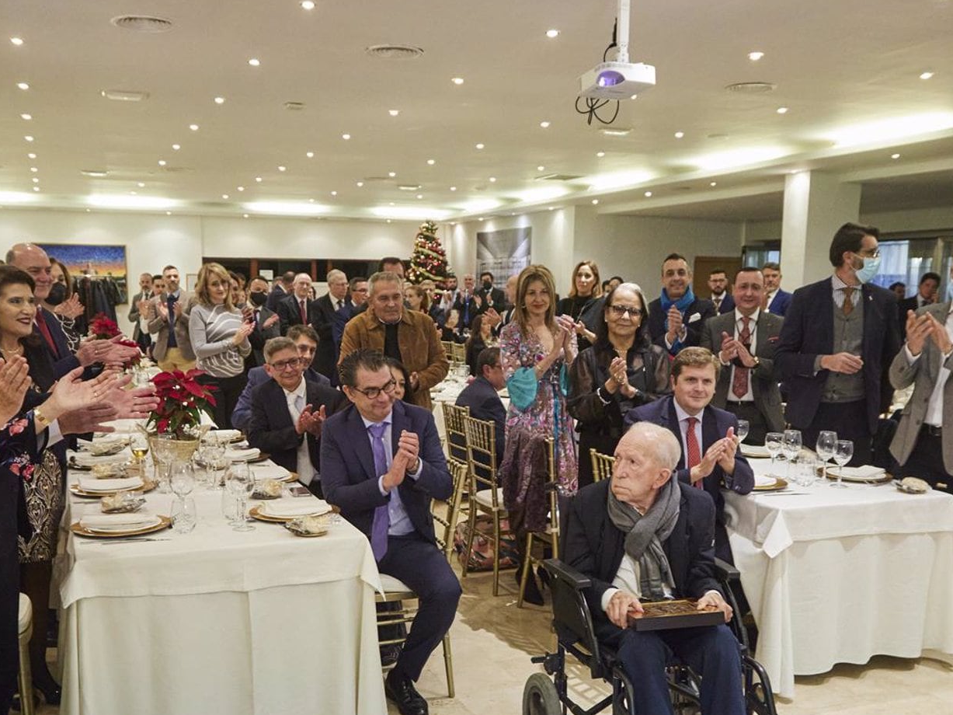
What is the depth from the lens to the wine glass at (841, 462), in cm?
414.8
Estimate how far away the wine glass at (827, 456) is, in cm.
415.6
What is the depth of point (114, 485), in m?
3.824
